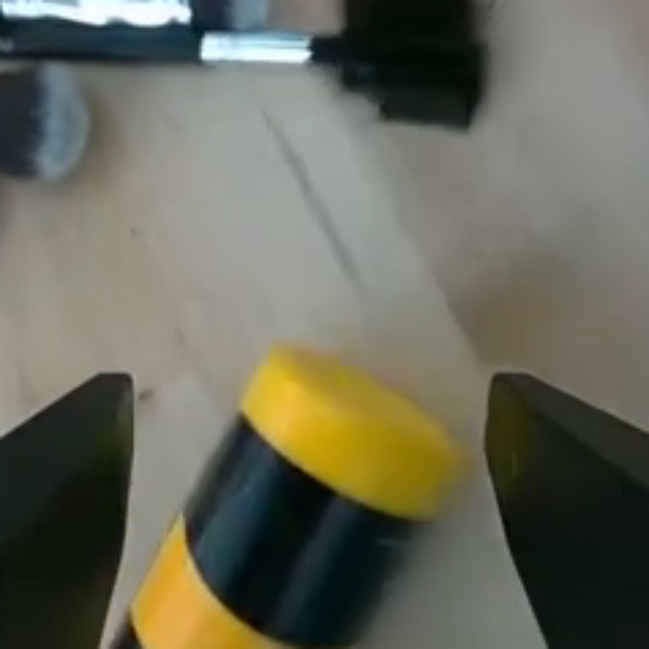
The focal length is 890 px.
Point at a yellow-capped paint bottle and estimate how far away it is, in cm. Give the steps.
Location: (282, 546)
Opposite edges: (173, 527), (365, 630)
Apparent size = √((365 − 173)² + (630 − 527)²) = 218 px
True size ≈ 3.2 cm
Distance from the camera = focal length × true size ÷ apparent size = 890 × 3.2 ÷ 218 = 13.1 cm
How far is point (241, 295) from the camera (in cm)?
16.0
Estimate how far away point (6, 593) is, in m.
0.06
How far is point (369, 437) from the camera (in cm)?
12.2
